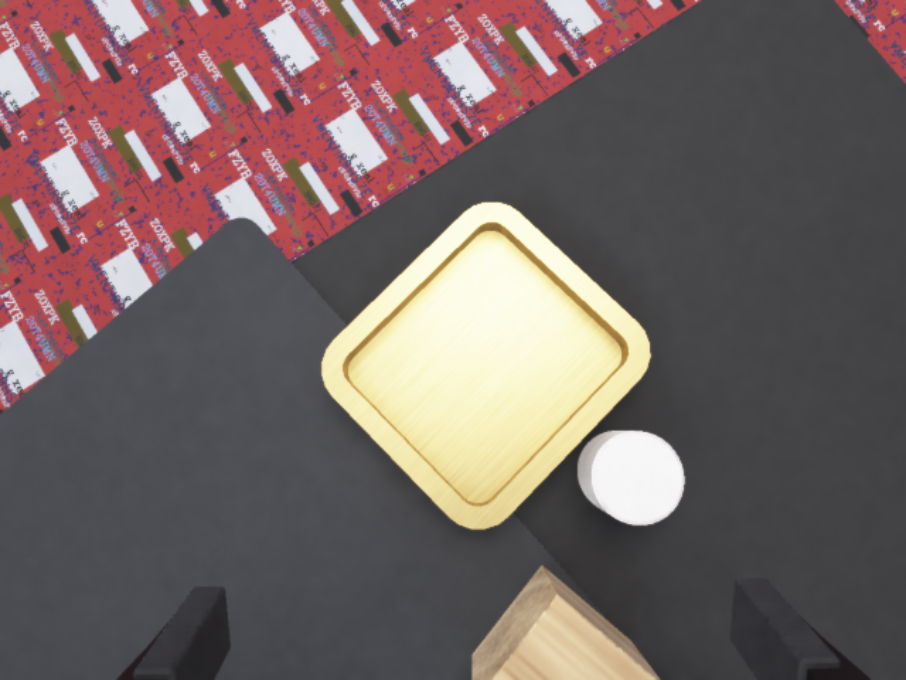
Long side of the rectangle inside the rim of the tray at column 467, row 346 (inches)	3
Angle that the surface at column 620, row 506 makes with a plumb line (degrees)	88
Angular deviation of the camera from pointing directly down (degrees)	9
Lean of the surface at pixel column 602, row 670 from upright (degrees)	90
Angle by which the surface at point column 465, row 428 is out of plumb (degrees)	90
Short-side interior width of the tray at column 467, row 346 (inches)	3
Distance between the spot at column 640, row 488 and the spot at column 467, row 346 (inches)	3
